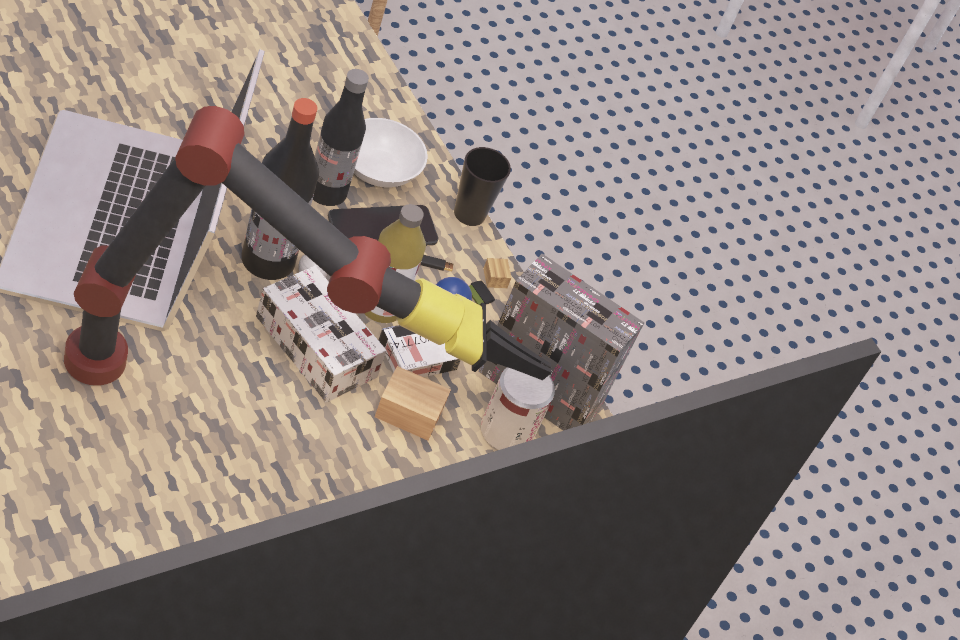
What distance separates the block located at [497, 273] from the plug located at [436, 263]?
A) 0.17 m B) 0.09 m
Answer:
B) 0.09 m
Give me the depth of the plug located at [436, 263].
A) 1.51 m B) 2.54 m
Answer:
B) 2.54 m
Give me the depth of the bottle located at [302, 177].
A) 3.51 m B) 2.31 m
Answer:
B) 2.31 m
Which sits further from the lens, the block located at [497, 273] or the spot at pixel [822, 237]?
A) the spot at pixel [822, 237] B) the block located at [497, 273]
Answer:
A) the spot at pixel [822, 237]
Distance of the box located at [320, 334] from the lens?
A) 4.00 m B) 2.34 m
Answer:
B) 2.34 m
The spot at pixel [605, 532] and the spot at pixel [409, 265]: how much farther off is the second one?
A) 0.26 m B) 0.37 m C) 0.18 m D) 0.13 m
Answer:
B) 0.37 m
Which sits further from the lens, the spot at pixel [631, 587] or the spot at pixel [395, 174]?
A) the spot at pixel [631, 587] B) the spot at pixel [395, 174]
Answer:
B) the spot at pixel [395, 174]
